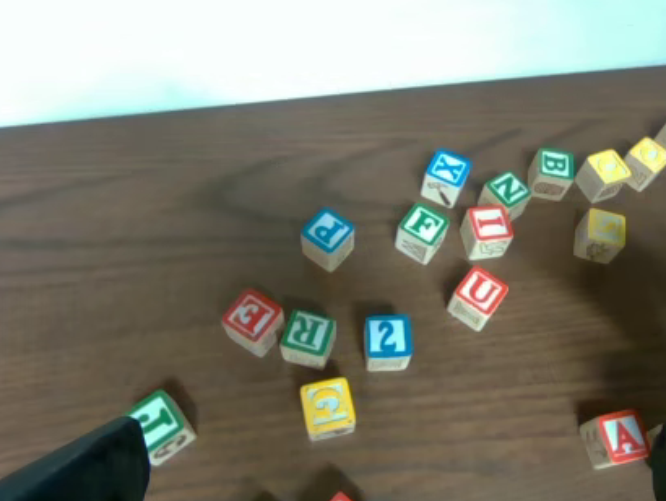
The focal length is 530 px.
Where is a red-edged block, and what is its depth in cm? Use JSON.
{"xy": [252, 321], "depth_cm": 35.0}
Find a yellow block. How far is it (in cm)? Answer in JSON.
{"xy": [328, 407], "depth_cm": 32.9}
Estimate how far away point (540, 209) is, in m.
0.46
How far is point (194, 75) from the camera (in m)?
0.45
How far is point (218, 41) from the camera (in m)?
0.42
